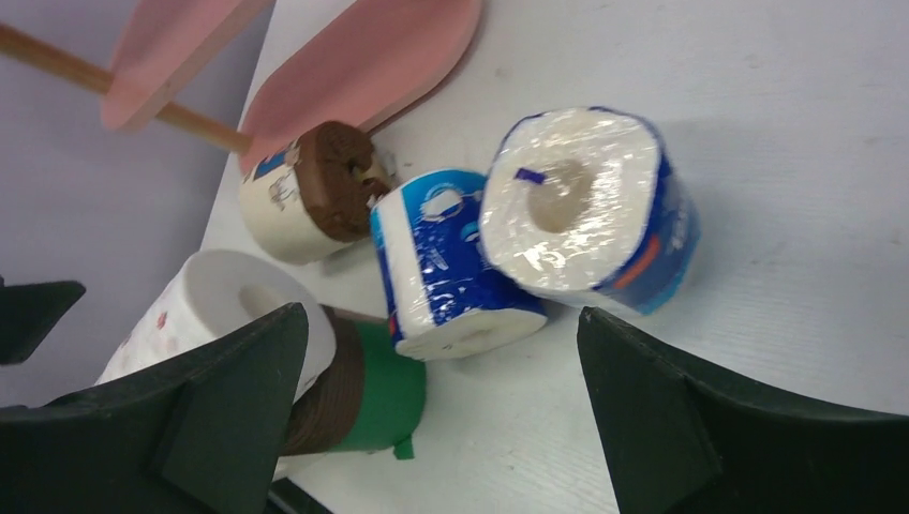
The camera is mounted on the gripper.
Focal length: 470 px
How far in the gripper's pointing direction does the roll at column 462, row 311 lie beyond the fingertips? Roughly 7.6 cm.
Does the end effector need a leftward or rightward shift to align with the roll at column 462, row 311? Right.
